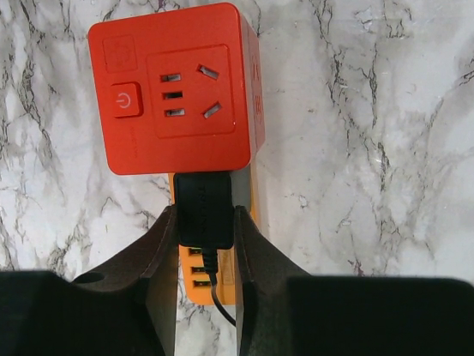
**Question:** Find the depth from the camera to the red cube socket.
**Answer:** 4.7 in

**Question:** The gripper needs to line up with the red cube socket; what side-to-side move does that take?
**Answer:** 0.4 in to the left

